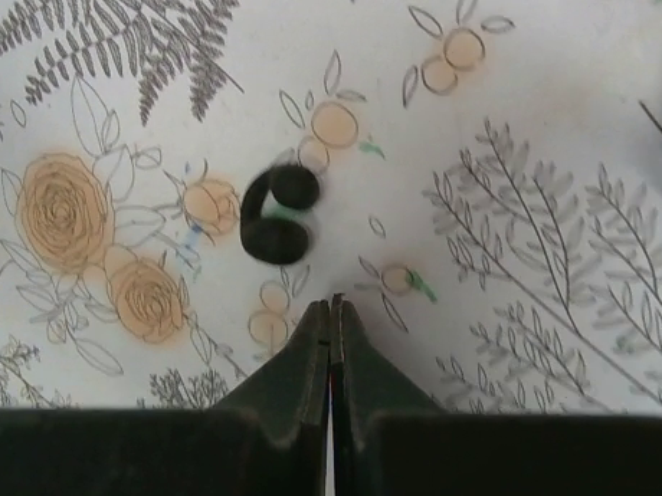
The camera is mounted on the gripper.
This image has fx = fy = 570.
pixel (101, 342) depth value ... 188 mm
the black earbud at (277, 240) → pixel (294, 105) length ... 36 mm
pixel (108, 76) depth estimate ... 168 mm
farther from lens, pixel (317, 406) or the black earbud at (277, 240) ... the black earbud at (277, 240)
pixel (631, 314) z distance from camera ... 128 mm
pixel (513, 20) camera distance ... 126 mm
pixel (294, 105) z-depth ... 149 mm
